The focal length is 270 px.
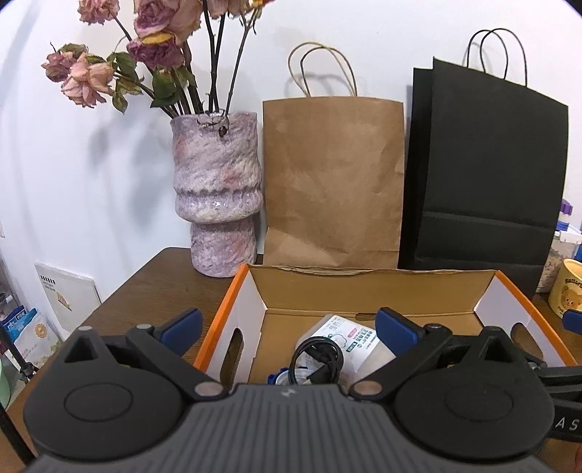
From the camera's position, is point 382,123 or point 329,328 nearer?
point 329,328

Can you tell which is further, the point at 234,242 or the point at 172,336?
the point at 234,242

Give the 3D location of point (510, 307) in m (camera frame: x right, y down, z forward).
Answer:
(0.265, 0.078, 0.238)

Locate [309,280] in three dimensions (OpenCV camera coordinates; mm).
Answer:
(23, 43, 309)

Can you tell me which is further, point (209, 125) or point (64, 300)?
point (64, 300)

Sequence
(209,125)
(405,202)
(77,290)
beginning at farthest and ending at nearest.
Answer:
(77,290), (405,202), (209,125)

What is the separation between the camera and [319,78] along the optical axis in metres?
0.367

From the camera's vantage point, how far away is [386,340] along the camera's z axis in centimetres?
12.2

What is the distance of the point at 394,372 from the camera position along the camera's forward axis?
0.066 m

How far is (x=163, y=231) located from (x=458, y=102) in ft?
1.874

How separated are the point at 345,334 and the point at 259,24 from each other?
466 millimetres

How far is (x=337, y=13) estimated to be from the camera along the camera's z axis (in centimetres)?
31.2

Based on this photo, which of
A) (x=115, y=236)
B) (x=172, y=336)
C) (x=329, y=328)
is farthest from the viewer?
(x=115, y=236)

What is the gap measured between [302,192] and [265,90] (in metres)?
0.183

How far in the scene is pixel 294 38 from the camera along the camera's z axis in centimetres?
34.3

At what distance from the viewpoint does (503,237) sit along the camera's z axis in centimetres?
30.0

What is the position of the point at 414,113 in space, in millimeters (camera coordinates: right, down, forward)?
(181, -188, 334)

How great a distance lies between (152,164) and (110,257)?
0.304m

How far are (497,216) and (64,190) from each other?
94.7cm

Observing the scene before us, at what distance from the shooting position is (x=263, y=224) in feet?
1.509

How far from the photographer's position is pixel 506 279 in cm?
25.8

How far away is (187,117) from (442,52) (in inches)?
15.86

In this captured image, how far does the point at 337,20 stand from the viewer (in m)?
0.318
